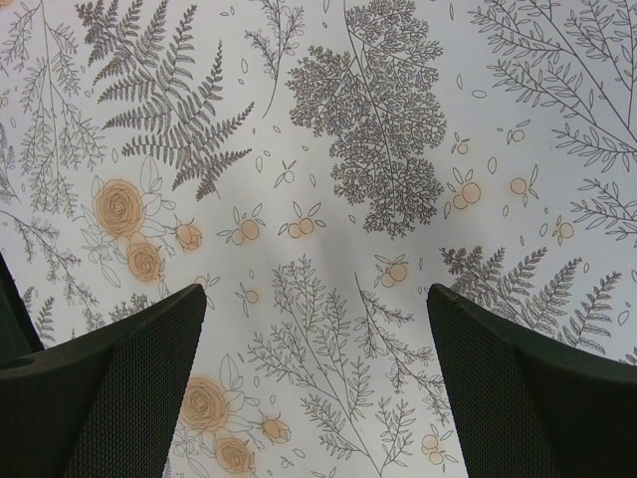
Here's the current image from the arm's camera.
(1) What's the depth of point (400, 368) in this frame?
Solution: approximately 23.3 cm
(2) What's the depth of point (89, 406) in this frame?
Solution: approximately 7.5 cm
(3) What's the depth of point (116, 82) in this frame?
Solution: approximately 25.8 cm
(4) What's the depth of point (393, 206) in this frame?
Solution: approximately 22.4 cm
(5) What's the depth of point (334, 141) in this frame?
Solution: approximately 22.8 cm
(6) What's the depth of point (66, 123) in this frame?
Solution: approximately 27.1 cm
